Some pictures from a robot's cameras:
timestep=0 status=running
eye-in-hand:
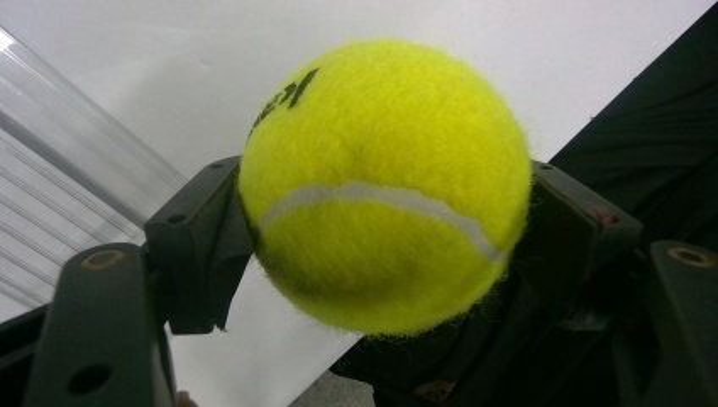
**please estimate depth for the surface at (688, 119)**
Maybe 29.4 cm.

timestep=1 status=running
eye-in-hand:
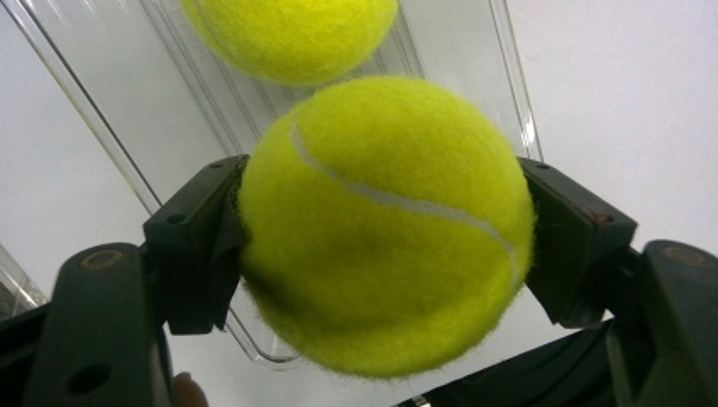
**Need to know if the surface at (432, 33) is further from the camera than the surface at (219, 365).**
No

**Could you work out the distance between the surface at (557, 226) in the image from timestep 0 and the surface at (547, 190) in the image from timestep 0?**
0.9 cm

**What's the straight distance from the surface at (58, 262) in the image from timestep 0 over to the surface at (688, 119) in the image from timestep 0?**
Approximately 43.5 cm.

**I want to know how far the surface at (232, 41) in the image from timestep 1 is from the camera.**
Estimated at 9.5 cm.

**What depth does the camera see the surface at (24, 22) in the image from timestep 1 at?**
Maybe 13.5 cm.

